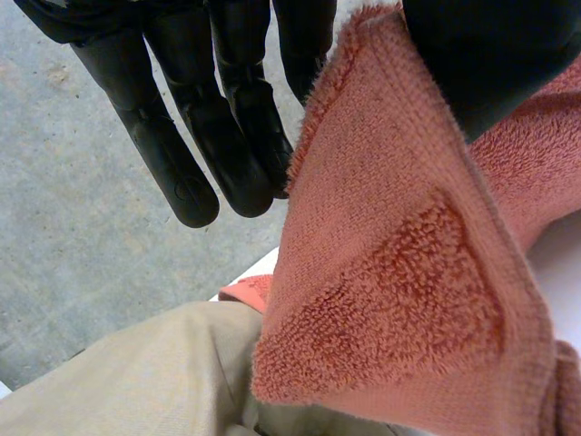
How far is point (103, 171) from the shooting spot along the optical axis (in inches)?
20.97

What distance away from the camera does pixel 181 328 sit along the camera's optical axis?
0.24m

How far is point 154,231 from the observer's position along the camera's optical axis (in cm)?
56.6

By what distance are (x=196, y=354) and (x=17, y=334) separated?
456 millimetres

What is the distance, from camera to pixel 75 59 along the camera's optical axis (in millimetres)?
510

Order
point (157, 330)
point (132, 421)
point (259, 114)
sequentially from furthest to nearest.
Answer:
1. point (157, 330)
2. point (132, 421)
3. point (259, 114)

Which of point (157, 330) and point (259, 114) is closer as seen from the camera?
point (259, 114)

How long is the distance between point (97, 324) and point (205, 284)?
0.567 feet

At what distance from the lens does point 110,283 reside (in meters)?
0.55

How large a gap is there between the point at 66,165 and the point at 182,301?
270 mm

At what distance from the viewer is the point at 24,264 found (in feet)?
1.66

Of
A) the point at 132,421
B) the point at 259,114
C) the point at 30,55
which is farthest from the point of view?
the point at 30,55

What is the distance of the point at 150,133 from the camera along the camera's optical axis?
0.12m

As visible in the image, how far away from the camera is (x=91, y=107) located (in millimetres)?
520

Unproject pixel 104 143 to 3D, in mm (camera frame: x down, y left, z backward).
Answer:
(-116, 280, -531)

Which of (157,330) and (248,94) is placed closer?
(248,94)

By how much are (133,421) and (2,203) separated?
455 mm

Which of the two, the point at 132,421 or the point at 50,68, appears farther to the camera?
the point at 50,68

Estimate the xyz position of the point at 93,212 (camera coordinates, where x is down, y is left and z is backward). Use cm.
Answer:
(-1.3, 29.6, -53.2)

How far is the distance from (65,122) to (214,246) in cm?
28.6

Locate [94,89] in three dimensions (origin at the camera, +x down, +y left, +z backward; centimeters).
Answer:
(-19.4, 29.0, -52.2)

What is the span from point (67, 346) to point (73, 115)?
1.131ft

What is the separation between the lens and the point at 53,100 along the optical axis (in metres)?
0.50
